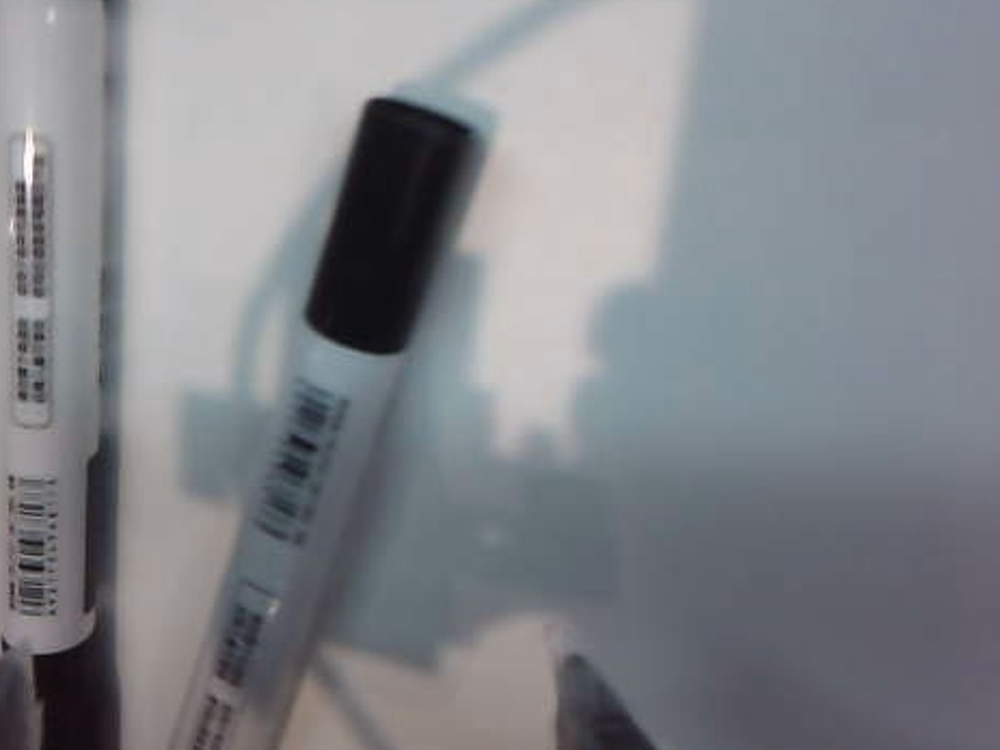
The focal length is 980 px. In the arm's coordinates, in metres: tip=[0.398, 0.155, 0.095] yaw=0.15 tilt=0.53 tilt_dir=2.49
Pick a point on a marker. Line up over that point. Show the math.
Marker: at (409, 150)
Spot straight below the gripper: (455, 497)
Gap right in the picture ≈ -0.002 m
Gap up in the picture ≈ 0.050 m
Picture right, in the arm's axes = (cos(yaw), sin(yaw)) = (cos(0.15), sin(0.15)) = (0.989, 0.149)
Picture up, in the arm's axes = (-sin(yaw), cos(yaw)) = (-0.149, 0.989)
Move = gap right × picture right + gap up × picture up = -0.002 × (0.989, 0.149) + 0.050 × (-0.149, 0.989) = (-0.009, 0.049) m
Goal = tip + move = (0.398, 0.155) + (-0.009, 0.049) = (0.389, 0.204) m
Length of the move = √((-0.009)² + 0.049²) = 0.050 m
Lined up before moving (within 0.02 m)? 0.050 ≥ 0.02, so no
